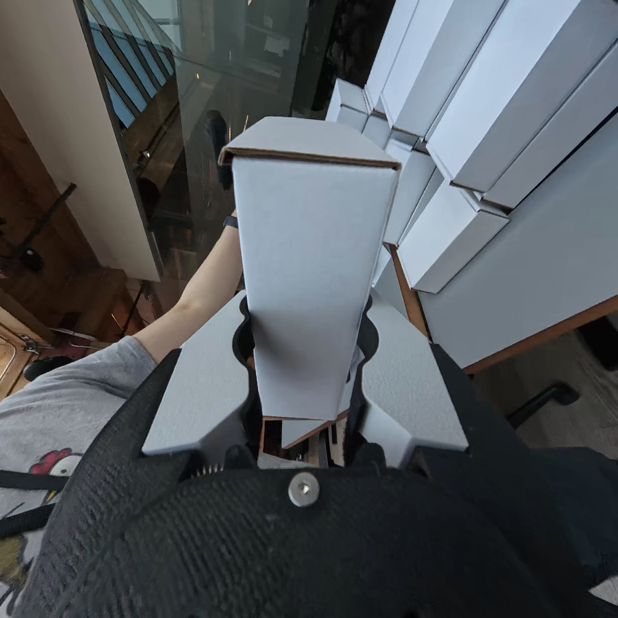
From where the camera is, is the point at 231,152 the more distant one compared to the point at 530,37?
no

The point at 358,202 — depth?
0.085 m

The point at 564,133 from the point at 358,202, distance?
0.346 m

Camera-to-point at 212,106 range?
2.233 m

How far back from the lens is the point at 211,165?
2.632 m

The point at 390,325 and the point at 564,133: which is further from the camera?
the point at 564,133

